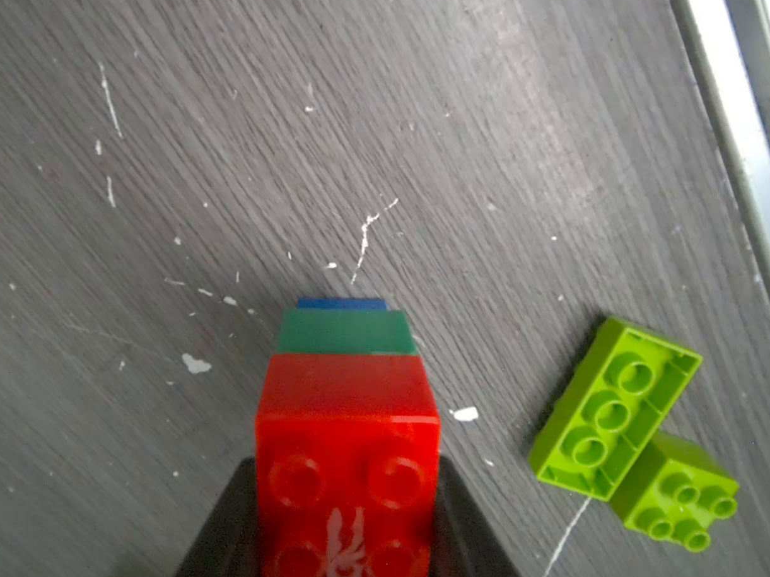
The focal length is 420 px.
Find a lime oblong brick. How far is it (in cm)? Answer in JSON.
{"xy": [634, 373], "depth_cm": 15.5}
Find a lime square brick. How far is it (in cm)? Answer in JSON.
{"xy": [676, 490], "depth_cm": 15.0}
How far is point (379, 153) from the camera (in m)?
0.14
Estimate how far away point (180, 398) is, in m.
0.16
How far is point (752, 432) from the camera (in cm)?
17.3
